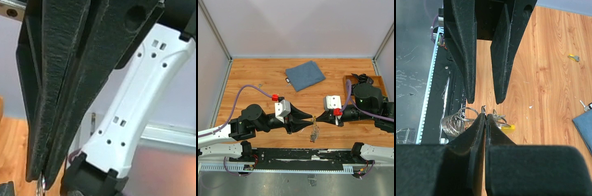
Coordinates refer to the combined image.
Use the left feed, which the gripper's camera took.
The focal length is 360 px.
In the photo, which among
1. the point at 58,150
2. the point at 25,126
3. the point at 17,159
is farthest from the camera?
the point at 25,126

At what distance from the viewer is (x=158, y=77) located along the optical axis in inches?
18.64

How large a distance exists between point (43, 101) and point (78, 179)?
1.142ft

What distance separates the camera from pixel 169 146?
2.615 feet

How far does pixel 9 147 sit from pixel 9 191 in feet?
1.917

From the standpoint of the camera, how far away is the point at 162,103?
2.660 ft

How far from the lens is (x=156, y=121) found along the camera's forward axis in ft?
2.742

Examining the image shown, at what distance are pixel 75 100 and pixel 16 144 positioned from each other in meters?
0.582

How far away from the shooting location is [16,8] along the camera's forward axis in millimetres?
190

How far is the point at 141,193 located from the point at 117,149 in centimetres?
22.7

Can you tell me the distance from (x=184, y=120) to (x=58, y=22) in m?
0.724

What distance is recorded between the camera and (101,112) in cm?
83.3

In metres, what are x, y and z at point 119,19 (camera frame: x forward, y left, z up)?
(0.145, -0.008, 0.029)

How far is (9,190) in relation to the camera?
0.131 metres

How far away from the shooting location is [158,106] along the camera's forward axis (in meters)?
0.817

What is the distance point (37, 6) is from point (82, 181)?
1.120 ft

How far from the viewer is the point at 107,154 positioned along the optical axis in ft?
1.562

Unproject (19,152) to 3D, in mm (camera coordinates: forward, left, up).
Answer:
(686, 152, -106)

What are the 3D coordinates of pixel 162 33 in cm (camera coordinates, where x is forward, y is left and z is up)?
(47.6, -7.6, 7.7)

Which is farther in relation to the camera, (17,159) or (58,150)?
(17,159)

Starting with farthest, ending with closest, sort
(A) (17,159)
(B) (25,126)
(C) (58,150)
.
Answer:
(B) (25,126) → (A) (17,159) → (C) (58,150)
